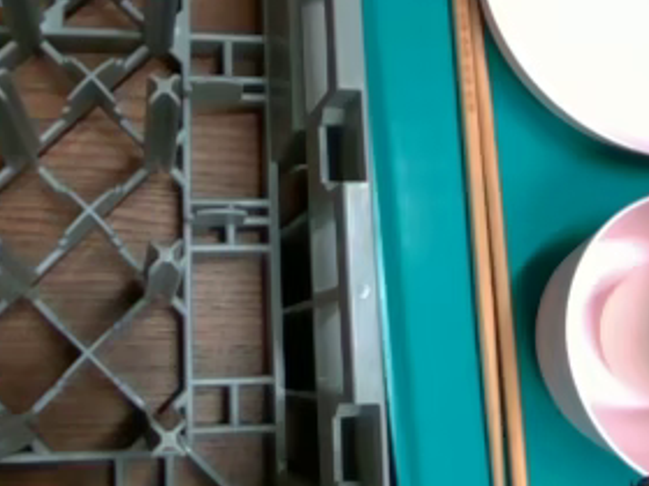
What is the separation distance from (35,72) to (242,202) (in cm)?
10.2

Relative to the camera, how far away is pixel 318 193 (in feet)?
0.824

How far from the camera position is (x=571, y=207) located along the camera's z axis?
35.7 centimetres

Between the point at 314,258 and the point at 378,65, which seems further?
the point at 378,65

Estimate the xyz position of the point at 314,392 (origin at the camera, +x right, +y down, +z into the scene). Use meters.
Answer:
(-0.004, 0.051, 0.261)

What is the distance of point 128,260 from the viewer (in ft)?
0.960

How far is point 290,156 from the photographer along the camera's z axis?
0.295m

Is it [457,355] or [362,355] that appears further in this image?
[457,355]

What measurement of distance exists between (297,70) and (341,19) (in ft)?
0.128

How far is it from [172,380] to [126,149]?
97 millimetres

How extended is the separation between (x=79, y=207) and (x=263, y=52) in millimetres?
102

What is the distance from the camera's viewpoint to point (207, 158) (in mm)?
316

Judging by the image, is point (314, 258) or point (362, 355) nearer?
point (362, 355)

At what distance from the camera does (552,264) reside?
0.349 m

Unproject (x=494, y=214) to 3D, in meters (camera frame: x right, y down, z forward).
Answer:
(0.075, -0.013, 0.342)

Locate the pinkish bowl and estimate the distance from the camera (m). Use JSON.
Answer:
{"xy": [633, 403], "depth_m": 0.324}

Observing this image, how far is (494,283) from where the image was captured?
337mm

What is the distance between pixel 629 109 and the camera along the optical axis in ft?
1.196
